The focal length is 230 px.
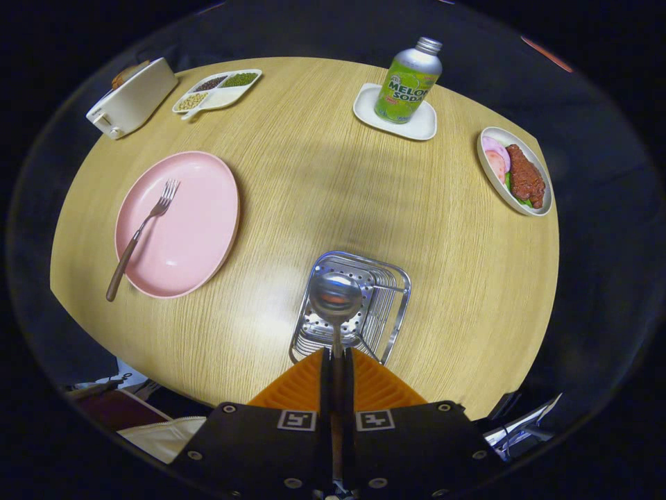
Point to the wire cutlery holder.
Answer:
(399, 291)

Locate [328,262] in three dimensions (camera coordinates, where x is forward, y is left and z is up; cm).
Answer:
(25.0, 0.5, -1.5)

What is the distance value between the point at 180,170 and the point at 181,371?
1.051 feet

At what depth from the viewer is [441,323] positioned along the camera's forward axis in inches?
10.03

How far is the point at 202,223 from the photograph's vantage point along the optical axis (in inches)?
9.69

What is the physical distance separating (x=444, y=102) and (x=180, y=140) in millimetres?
483

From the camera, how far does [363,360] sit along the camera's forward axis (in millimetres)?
117

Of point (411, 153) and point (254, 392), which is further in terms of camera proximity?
point (411, 153)

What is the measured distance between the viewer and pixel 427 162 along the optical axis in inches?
11.24

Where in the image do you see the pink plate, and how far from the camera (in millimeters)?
(194, 230), 246 millimeters

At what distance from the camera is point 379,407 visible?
0.231 ft

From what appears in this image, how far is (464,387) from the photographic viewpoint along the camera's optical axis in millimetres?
242

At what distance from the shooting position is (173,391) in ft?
0.699

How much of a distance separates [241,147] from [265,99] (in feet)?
0.410

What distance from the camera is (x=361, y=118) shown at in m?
0.280

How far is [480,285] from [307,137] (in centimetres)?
33.5

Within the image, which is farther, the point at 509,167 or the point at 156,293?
the point at 509,167

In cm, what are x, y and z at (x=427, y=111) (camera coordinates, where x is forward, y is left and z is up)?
(29.6, -15.8, 27.5)
